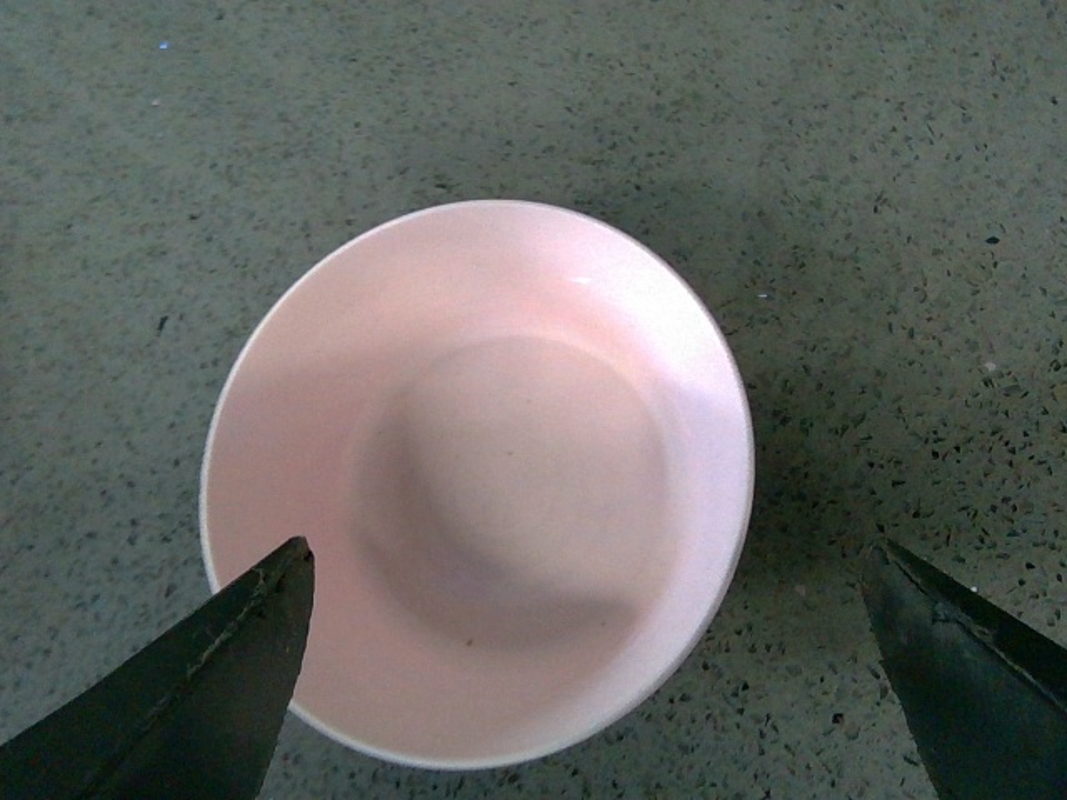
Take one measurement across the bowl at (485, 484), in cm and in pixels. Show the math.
Actual size ≈ 11.6 cm
Edge pixels: (328, 255), (632, 707)
Apparent size = √((632 - 328)² + (707 - 255)²) = 545 px
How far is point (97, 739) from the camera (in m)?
0.062
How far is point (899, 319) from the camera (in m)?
0.172
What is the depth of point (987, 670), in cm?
7.5
